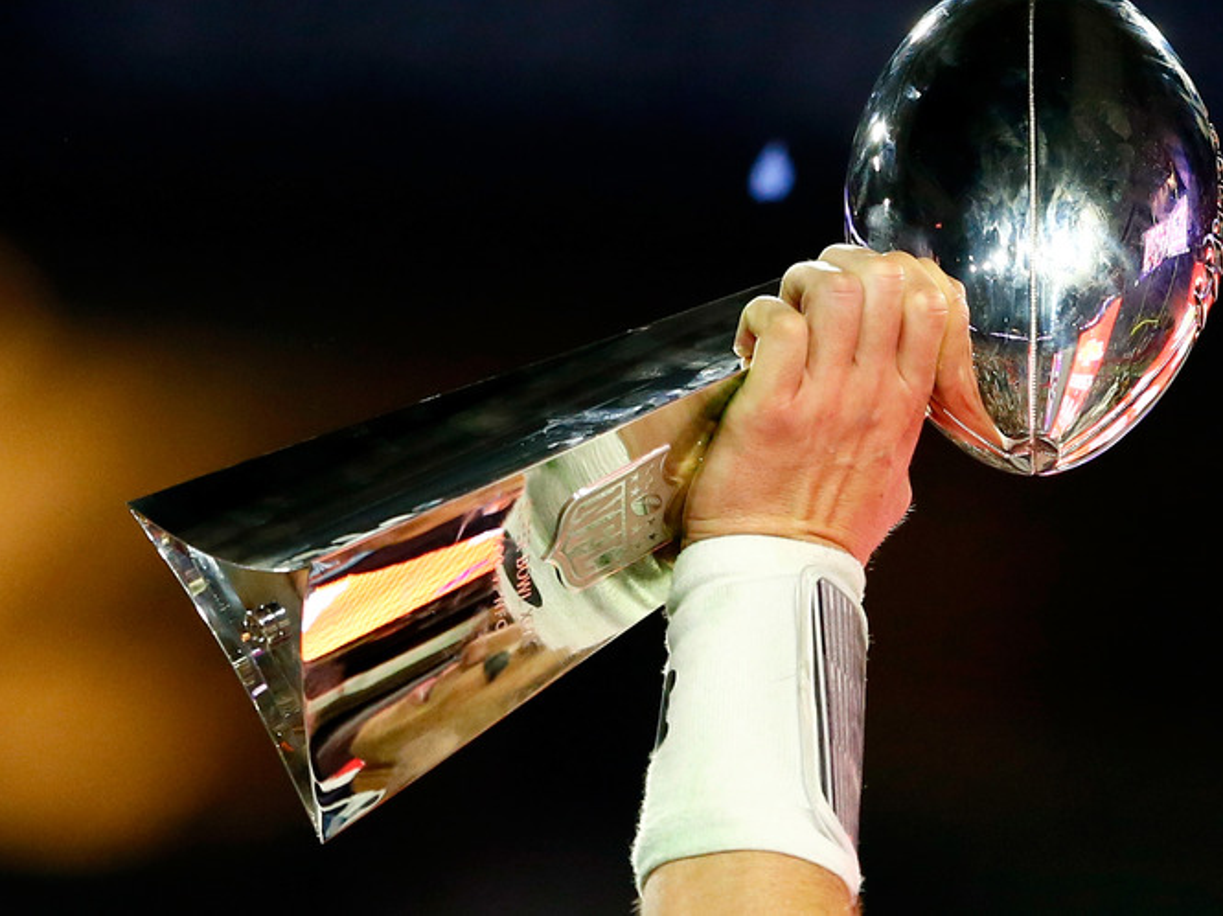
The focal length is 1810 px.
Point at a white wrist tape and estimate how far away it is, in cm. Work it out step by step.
Pixel: (758, 705)
Endpoints: (743, 848), (777, 539)
Size in pixels = √((777 − 743)² + (848 − 539)²) = 311 px
Actual size ≈ 13.9 cm
Depth = focal length × actual size ÷ size in pixels = 1810 × 13.9 ÷ 311 = 80.9 cm
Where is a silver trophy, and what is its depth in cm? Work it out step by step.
Pixel: (624, 422)
Endpoints: (241, 679), (1205, 113)
Size in pixels = √((1205 − 241)² + (679 − 113)²) = 1118 px
Actual size ≈ 52.3 cm
Depth = focal length × actual size ÷ size in pixels = 1810 × 52.3 ÷ 1118 = 84.7 cm
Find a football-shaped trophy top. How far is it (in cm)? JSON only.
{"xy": [1045, 205], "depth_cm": 86.5}
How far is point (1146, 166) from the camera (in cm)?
87.8
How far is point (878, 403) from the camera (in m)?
0.882
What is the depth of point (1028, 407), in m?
0.883
